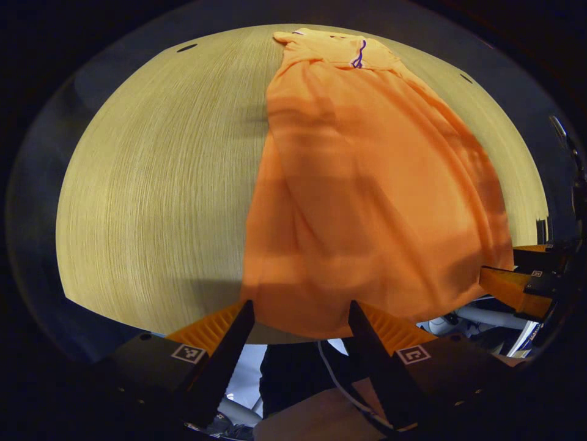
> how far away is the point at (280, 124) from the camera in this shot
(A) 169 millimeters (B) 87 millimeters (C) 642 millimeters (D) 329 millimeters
A
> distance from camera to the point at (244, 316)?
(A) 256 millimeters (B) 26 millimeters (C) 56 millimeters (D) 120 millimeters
D
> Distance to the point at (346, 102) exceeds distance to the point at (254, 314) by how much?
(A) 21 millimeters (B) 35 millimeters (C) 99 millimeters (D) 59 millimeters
B
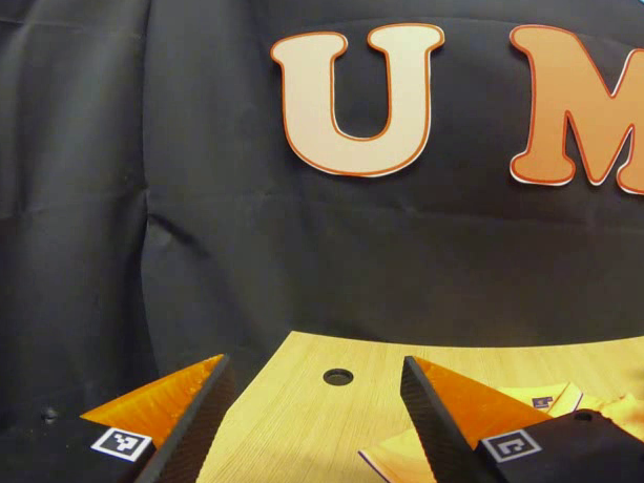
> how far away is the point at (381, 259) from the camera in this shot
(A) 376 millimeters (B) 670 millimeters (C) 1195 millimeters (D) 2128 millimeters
B
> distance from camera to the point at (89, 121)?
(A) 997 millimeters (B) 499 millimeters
B
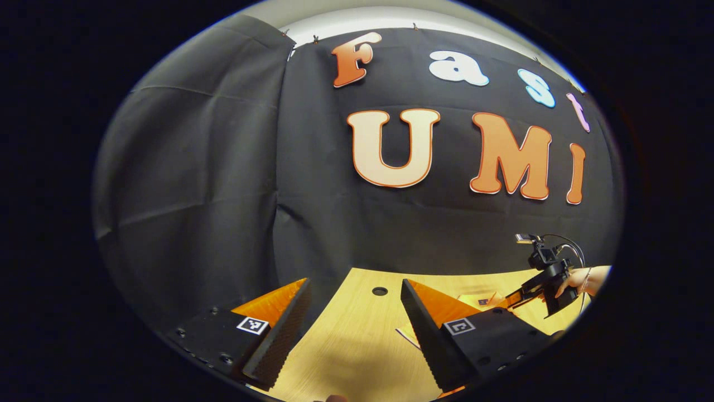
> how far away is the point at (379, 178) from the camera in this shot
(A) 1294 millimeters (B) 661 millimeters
B
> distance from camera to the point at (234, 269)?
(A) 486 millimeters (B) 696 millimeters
A
